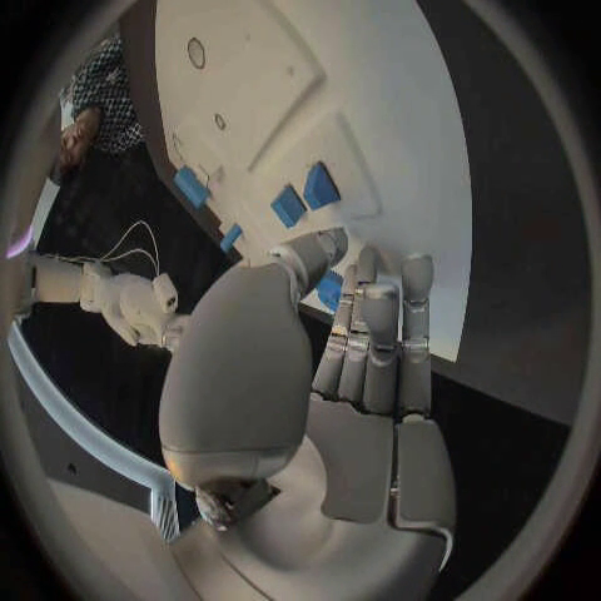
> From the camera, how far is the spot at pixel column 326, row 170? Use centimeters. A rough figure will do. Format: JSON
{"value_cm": 9}
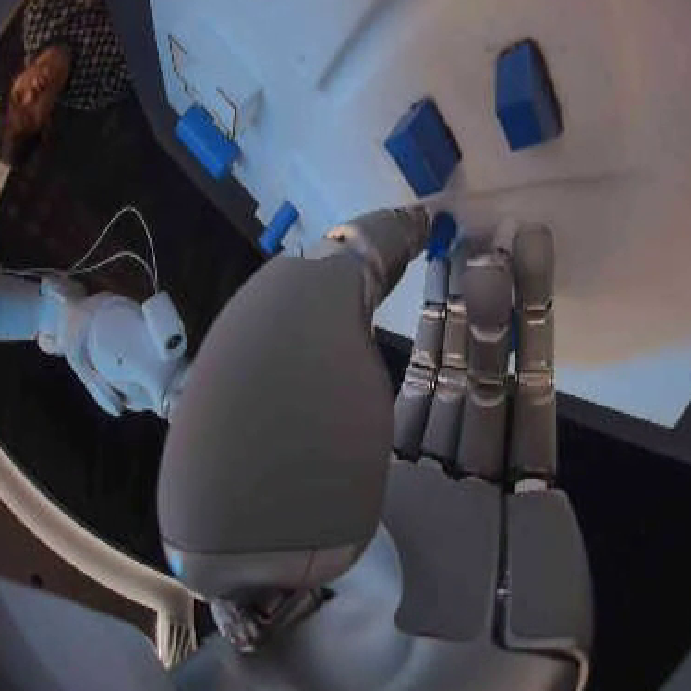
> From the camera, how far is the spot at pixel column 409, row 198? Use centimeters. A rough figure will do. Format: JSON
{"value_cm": 11}
